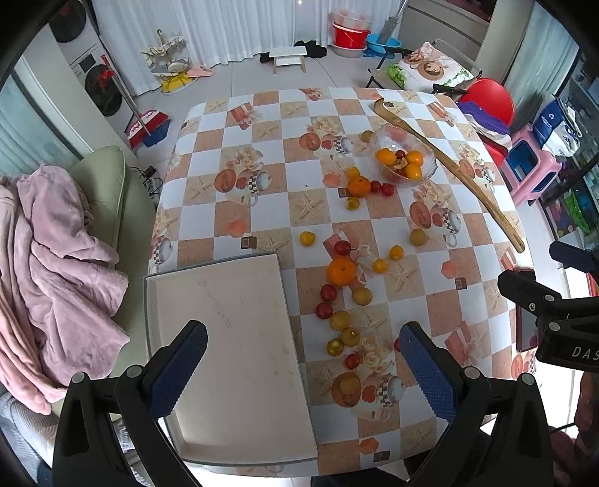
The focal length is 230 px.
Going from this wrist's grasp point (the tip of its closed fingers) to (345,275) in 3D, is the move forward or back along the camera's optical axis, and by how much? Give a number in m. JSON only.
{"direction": "forward", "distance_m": 0.167}

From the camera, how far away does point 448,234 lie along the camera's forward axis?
340mm

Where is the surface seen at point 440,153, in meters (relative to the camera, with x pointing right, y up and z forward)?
(0.291, 0.215, 0.386)

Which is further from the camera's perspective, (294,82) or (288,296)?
(294,82)

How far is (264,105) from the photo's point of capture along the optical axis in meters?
0.453

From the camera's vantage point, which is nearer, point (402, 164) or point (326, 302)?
point (326, 302)

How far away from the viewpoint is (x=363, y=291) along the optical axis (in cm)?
29.8

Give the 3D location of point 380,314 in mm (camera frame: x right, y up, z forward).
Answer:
(111, -83, 307)

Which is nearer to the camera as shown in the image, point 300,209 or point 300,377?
point 300,377

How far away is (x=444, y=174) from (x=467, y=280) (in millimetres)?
217

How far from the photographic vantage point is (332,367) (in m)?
0.287

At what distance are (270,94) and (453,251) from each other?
531 millimetres

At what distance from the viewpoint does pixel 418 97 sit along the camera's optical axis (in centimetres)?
45.7

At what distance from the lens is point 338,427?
256 millimetres

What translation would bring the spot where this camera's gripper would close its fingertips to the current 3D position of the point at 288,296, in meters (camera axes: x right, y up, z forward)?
(-0.019, -0.022, 0.188)

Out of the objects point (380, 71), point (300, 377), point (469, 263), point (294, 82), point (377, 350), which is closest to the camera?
point (300, 377)

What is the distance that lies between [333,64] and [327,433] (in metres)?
2.231

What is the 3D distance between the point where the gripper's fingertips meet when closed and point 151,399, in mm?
92

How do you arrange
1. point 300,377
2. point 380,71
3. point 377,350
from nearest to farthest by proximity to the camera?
point 300,377
point 377,350
point 380,71

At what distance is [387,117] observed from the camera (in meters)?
0.427

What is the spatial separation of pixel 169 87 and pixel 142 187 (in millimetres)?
1509

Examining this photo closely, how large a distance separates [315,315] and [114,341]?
549mm

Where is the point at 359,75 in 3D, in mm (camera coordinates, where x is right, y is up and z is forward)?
(465, 1447, 1389)

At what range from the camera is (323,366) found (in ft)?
0.944

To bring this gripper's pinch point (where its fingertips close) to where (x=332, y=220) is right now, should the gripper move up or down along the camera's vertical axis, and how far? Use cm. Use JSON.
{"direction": "up", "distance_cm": 9.1}

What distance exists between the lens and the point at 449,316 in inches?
11.72

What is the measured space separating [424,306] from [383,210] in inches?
6.52
